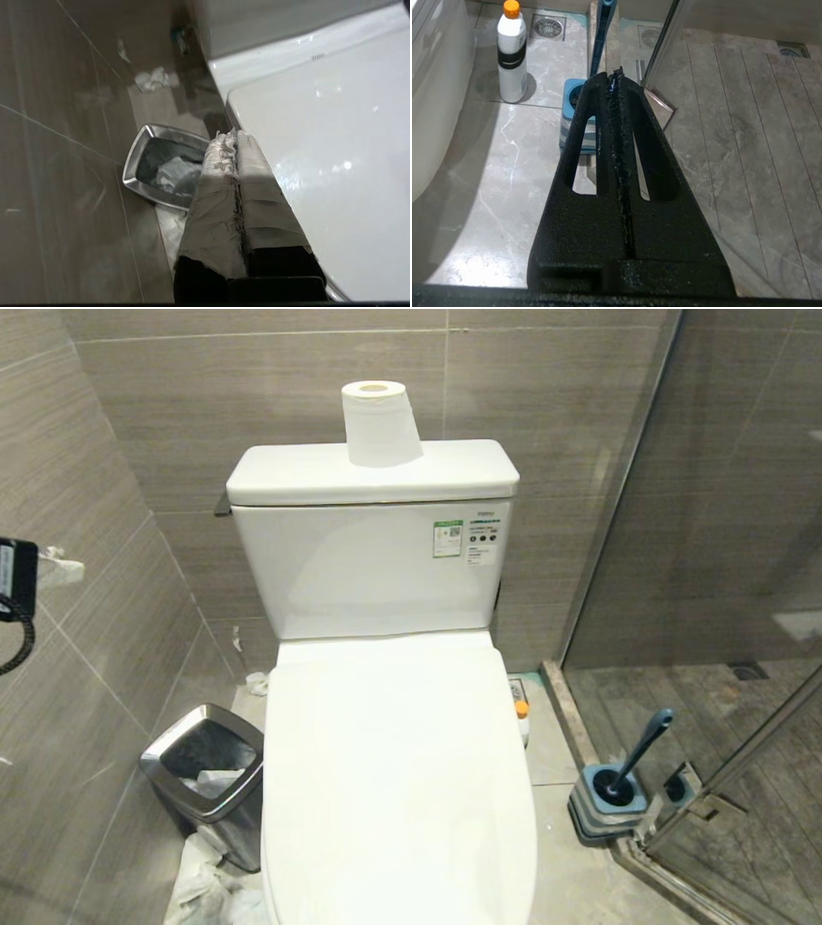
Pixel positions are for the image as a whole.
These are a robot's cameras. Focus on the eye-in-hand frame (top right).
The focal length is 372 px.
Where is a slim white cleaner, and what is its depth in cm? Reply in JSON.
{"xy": [512, 54], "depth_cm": 78.5}
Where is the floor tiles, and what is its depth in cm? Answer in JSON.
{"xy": [504, 166], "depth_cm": 81.4}
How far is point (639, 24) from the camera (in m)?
1.08
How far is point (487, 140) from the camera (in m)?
0.84
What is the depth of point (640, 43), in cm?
103.6
